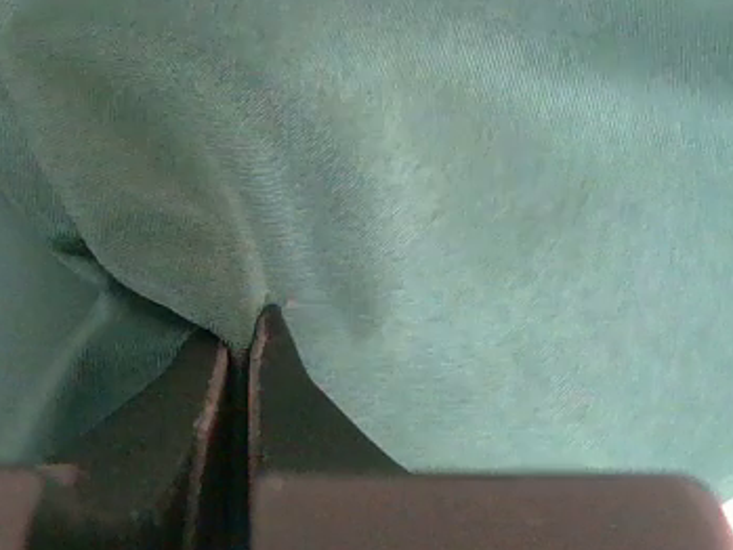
<question>depth of the cloth at (x=301, y=137)
A rough figure will do.</question>
<answer>134 mm</answer>
<question>Compare the depth of point (x=532, y=158) and point (x=515, y=414). Which is farther?</question>
<answer>point (x=515, y=414)</answer>
<question>How long would a straight line from point (x=9, y=441) to the cloth at (x=301, y=137) be? A rough figure will do.</question>
<answer>88 mm</answer>
